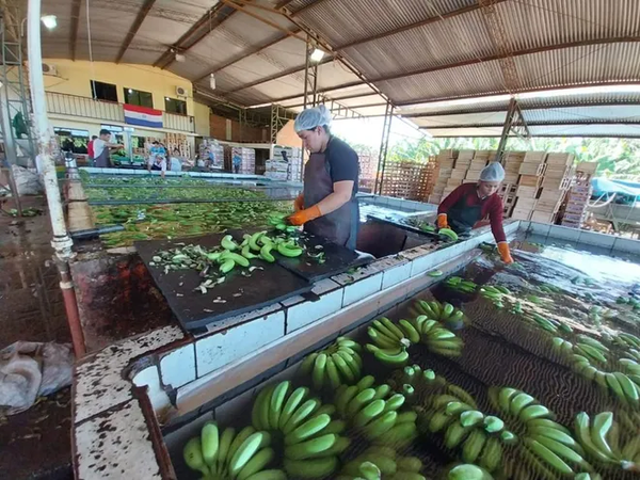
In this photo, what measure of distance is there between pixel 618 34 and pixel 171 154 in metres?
21.6

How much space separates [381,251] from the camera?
512 cm

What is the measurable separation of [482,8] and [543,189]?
6.50 metres

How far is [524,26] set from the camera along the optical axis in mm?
6961

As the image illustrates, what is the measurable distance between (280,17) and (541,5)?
25.3 feet

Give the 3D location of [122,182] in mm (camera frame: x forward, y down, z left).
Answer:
(8070, -1632, 5660)

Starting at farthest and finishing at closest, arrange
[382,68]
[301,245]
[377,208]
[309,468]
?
[382,68] → [377,208] → [301,245] → [309,468]

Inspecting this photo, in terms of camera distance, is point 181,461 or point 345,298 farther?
point 345,298

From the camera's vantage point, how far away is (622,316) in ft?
8.88

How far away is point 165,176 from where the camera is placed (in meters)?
11.0

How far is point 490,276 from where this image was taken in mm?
3395

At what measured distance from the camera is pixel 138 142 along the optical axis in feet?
63.7

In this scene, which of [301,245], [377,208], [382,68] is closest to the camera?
[301,245]

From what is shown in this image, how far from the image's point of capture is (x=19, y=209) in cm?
566

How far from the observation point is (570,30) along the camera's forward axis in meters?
6.67

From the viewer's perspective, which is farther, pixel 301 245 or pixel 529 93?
pixel 529 93

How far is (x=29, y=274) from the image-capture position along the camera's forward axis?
10.7ft

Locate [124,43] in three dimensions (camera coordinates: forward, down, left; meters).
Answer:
(13.91, -9.70, 9.65)

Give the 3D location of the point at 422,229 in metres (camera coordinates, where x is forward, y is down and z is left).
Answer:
(3.87, -0.14, -1.41)

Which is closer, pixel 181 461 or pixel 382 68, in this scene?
pixel 181 461

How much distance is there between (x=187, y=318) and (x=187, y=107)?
23641mm

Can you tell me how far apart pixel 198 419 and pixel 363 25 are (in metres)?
10.8

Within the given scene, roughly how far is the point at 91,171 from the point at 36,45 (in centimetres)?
1099
